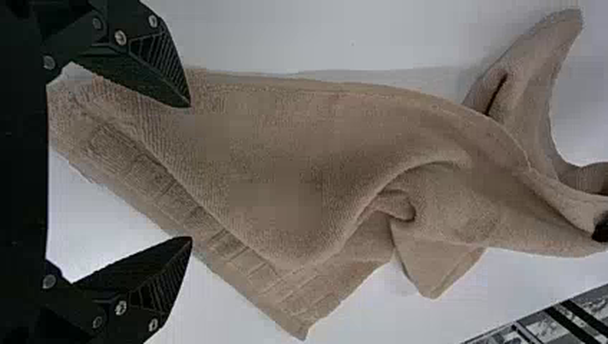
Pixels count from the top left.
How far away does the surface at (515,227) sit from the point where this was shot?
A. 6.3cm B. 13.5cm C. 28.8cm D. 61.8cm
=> C
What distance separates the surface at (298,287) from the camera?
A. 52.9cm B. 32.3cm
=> B
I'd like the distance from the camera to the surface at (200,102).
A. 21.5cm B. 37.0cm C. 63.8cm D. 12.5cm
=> A
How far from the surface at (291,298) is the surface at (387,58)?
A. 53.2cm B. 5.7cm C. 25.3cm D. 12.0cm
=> C
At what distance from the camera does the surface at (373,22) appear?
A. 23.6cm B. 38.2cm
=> A
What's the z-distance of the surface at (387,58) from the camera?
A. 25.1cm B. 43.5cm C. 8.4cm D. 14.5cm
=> A
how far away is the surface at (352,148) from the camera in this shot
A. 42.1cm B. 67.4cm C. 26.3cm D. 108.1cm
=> C
